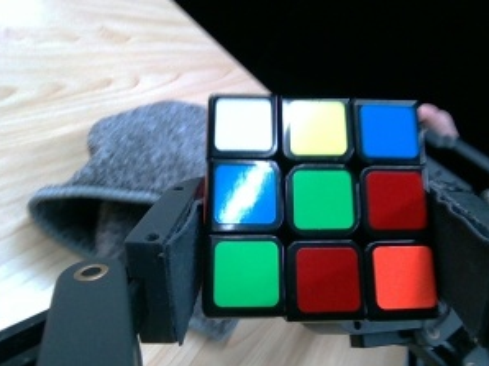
The way the grey knitted cloth at (145, 141) must go, vertically in the frame, to land at the plastic puzzle cube at (319, 251) is down.
Relative to the plastic puzzle cube at (319, 251), the grey knitted cloth at (145, 141) in camera depth is farther.
Since the plastic puzzle cube at (319, 251) won't move, the grey knitted cloth at (145, 141) must go to the right in the image to meet it.
